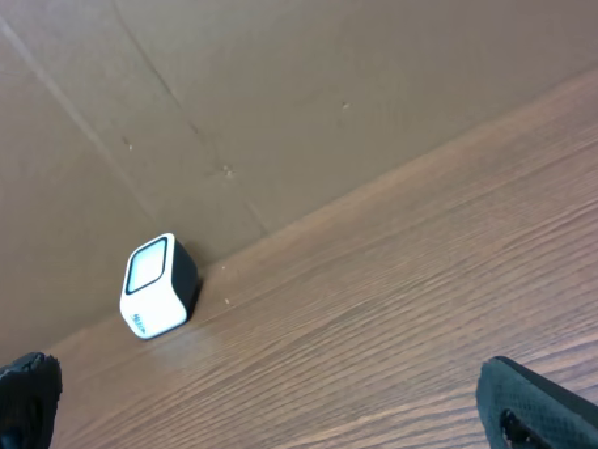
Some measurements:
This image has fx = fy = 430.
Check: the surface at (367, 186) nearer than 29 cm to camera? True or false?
False
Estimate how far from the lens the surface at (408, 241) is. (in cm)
45.2 cm
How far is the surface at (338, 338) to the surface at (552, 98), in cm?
41.3 cm
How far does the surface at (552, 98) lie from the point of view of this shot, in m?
0.541 m
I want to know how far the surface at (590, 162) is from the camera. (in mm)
402 mm
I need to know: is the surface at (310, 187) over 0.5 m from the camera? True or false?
True
